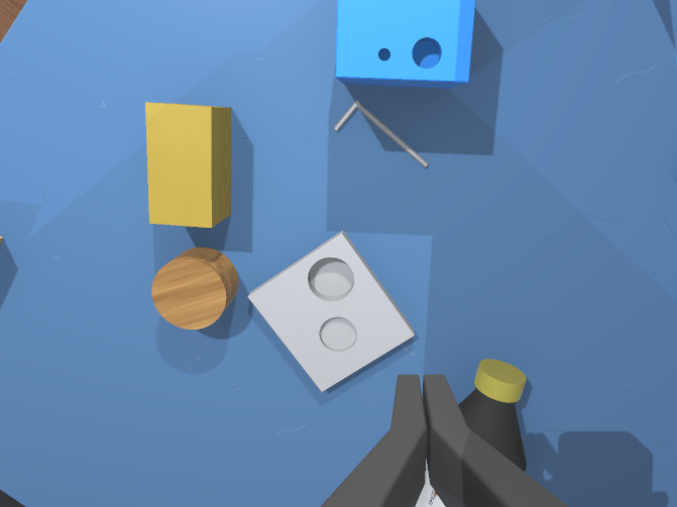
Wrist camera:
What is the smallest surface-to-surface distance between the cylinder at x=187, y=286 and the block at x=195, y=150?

0.024 metres.

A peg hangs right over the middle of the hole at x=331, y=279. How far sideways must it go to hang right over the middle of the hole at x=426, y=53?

0.145 metres.

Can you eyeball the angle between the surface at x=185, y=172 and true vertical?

90 degrees.

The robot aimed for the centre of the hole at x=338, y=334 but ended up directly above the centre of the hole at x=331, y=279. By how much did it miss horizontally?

0.039 metres.

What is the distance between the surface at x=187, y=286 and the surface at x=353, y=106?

0.154 metres.

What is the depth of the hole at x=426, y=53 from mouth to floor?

0.011 metres.

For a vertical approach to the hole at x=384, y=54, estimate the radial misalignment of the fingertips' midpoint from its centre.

0.085 metres.

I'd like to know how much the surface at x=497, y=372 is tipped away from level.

90 degrees.

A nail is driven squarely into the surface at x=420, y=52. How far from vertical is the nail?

0 degrees.

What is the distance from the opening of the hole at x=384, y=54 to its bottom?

0.008 metres.

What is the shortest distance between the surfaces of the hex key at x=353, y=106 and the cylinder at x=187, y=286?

0.113 metres.

